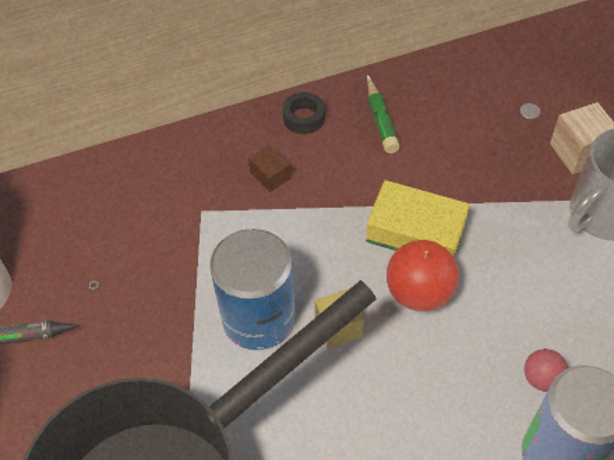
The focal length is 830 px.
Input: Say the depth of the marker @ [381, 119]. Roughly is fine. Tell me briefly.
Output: Its depth is about 965 mm.
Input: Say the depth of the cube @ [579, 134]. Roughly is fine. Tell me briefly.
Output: Its depth is about 903 mm.
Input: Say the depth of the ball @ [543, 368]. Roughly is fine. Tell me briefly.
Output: Its depth is about 758 mm.
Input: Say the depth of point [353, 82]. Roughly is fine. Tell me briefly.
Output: Its depth is about 1023 mm.
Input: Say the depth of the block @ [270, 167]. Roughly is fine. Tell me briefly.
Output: Its depth is about 916 mm.
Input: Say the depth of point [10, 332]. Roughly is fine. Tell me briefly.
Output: Its depth is about 817 mm.
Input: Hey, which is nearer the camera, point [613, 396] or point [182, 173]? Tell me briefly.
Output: Point [613, 396] is closest.
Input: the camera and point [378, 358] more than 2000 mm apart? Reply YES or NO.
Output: NO.
